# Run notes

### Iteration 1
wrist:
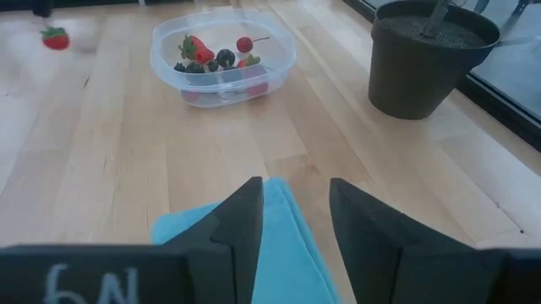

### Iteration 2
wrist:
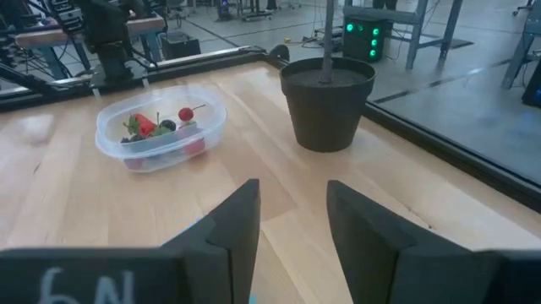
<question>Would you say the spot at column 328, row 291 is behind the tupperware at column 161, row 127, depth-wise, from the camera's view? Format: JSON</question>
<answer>{"result": false}</answer>
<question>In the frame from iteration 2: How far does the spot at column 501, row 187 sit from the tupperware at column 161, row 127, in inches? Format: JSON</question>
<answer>{"result_in": 16.9}</answer>
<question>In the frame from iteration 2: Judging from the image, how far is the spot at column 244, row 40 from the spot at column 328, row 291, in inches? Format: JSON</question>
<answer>{"result_in": 146.9}</answer>
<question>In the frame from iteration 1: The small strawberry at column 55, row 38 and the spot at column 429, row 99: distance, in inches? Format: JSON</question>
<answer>{"result_in": 20.9}</answer>
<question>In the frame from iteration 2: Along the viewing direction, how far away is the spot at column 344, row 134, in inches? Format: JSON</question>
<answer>{"result_in": 13.8}</answer>
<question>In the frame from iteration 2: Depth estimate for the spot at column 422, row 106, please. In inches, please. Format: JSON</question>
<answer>{"result_in": 85.3}</answer>
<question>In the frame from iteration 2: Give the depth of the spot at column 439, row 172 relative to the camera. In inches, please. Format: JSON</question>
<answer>{"result_in": 12.3}</answer>
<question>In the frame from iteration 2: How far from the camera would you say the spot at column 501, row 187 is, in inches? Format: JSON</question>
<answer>{"result_in": 11.1}</answer>
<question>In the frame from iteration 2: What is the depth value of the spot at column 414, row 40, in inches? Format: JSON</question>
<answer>{"result_in": 111.7}</answer>
